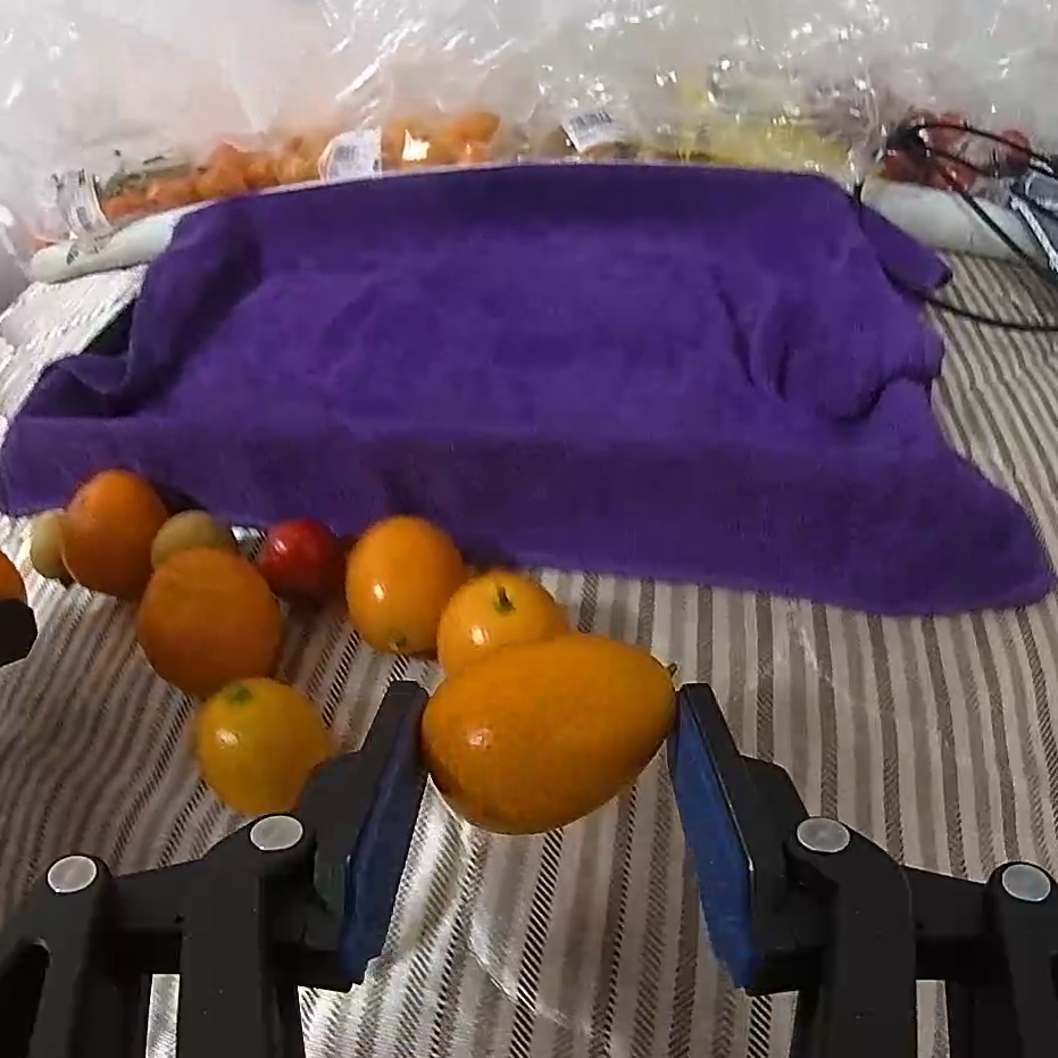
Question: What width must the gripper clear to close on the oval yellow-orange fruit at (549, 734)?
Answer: ~40 millimeters.

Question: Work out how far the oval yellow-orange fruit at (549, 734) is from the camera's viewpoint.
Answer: ~100 millimeters.

